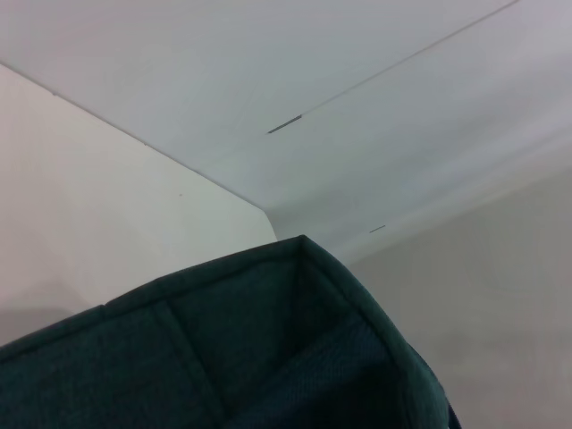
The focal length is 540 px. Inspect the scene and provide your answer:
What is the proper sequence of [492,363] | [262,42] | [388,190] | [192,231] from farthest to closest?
[492,363] > [388,190] > [192,231] > [262,42]

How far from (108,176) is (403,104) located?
0.369 metres

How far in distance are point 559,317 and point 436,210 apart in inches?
15.65

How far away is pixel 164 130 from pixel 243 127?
0.286 ft

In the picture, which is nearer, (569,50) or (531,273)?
(569,50)

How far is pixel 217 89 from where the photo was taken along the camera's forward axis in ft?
1.627

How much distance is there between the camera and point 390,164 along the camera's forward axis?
33.46 inches

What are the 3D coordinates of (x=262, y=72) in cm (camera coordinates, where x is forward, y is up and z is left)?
(49.4, 13.1, 1.6)

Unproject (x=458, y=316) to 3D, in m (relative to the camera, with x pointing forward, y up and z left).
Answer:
(1.350, -0.246, -0.440)

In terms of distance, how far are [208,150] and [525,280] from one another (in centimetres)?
101.3

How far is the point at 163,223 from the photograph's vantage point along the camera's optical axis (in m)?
0.514

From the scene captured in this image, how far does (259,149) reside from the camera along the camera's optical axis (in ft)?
2.111

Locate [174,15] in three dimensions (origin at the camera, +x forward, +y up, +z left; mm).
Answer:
(390, 143, 75)

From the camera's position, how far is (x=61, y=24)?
364 millimetres

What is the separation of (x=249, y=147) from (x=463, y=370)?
0.963 m

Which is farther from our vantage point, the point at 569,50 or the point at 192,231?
the point at 569,50

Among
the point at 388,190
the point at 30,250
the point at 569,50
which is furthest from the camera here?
the point at 388,190

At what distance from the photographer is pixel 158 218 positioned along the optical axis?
51.0 cm

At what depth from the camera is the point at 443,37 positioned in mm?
543

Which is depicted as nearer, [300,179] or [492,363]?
[300,179]

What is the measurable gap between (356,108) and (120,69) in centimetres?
29.0

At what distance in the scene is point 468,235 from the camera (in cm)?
137.2

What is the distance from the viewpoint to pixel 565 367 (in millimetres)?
1280
